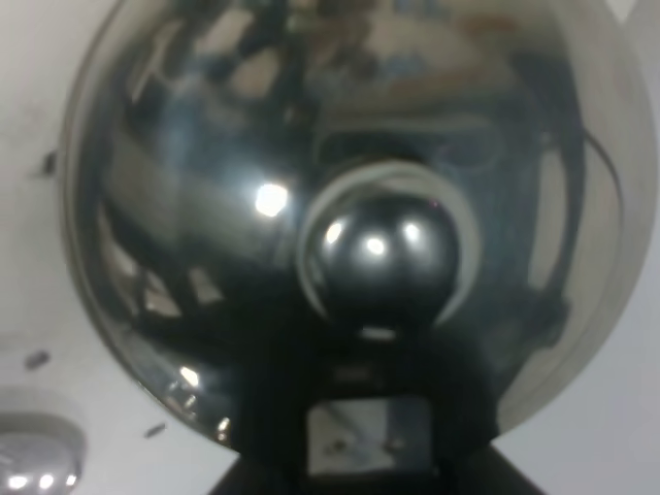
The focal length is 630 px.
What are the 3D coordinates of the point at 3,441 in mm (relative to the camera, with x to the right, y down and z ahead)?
(-138, 81, 266)

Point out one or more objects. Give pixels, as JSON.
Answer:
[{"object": "teapot", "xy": [340, 154]}]

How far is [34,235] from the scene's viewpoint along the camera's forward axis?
0.220m

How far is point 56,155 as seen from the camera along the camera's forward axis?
0.205 meters

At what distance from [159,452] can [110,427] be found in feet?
0.178

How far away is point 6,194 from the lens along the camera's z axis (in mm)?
203

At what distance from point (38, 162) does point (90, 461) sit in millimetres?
186

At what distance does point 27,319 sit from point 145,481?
0.173 m

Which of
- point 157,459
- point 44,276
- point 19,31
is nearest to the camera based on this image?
point 19,31

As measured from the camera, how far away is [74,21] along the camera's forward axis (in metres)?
0.180

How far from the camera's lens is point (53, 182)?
0.210 meters

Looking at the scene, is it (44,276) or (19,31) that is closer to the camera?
(19,31)

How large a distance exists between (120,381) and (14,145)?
14.2 centimetres

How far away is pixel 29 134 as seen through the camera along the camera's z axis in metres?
0.194

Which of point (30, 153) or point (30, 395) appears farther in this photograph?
point (30, 395)

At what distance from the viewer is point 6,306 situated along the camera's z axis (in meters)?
0.232

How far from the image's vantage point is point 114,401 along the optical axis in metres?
0.308

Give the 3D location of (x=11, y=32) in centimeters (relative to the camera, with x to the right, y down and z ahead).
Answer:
(-8.7, -5.8, 17.1)
